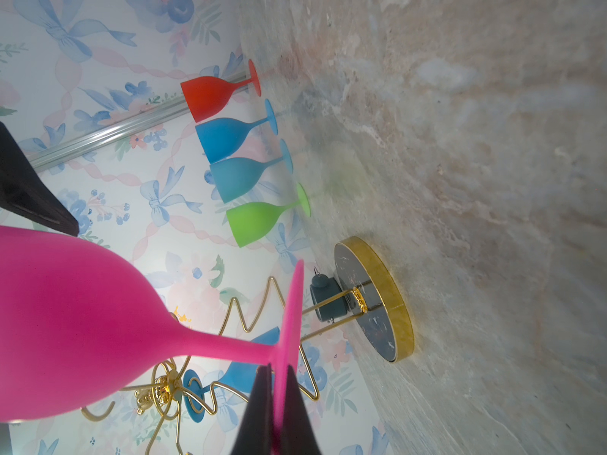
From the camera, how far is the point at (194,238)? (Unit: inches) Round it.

29

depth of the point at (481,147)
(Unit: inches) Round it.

5

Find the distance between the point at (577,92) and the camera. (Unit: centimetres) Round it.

10

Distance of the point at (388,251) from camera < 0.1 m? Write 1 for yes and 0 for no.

0

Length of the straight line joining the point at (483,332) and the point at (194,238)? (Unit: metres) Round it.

0.70

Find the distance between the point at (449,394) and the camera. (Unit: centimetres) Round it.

26

